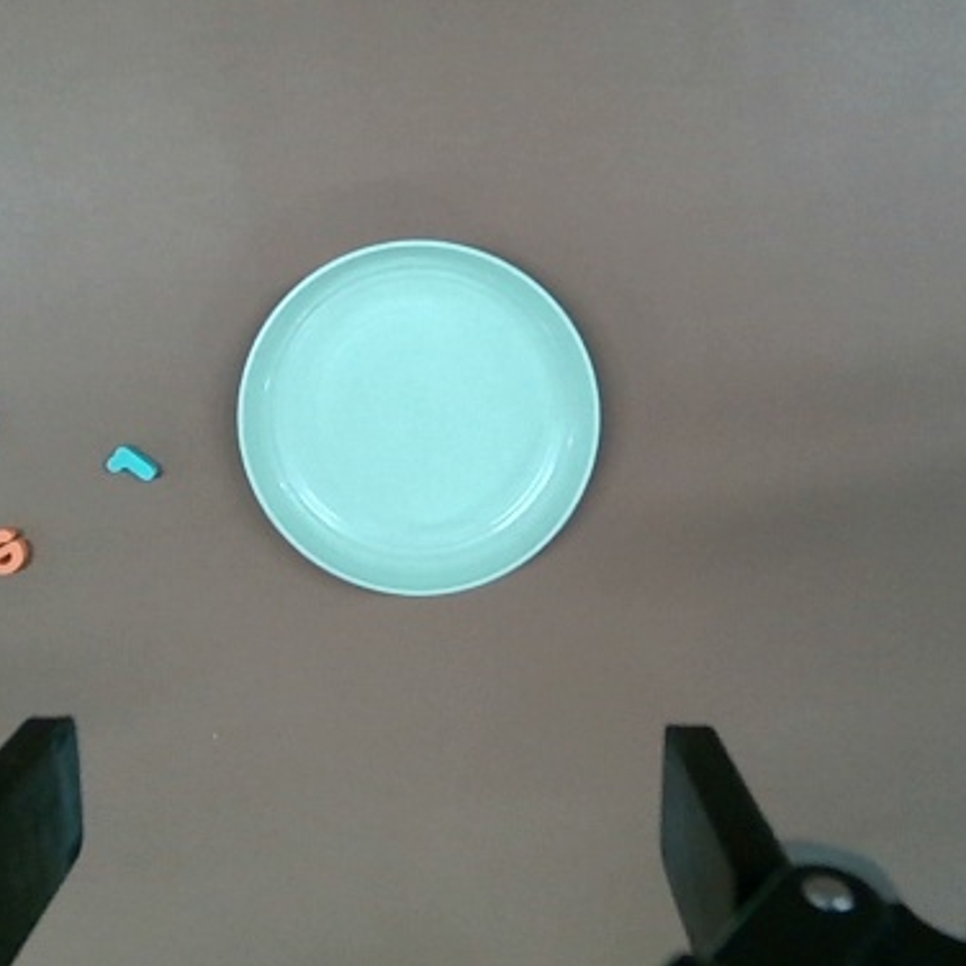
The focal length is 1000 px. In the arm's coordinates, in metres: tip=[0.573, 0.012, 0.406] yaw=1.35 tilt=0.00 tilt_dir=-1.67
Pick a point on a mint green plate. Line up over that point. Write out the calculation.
Mint green plate: at (420, 391)
Spot straight below the gripper: (422, 406)
Offset right in the picture ≈ -0.001 m
Offset up in the picture ≈ 0.009 m
Picture right, in the arm's axes = (cos(yaw), sin(yaw)) = (cos(1.35), sin(1.35)) = (0.219, 0.976)
Picture up, in the arm's axes = (-sin(yaw), cos(yaw)) = (-0.976, 0.219)
Move = offset right × picture right + offset up × picture up = -0.001 × (0.219, 0.976) + 0.009 × (-0.976, 0.219) = (-0.009, 0.001) m
Goal = tip + move = (0.573, 0.012) + (-0.009, 0.001) = (0.564, 0.013) m
Distance to move = √((-0.009)² + 0.001²) = 0.009 m
Lined up already (within 0.02 m)? 0.009 < 0.02, so yes
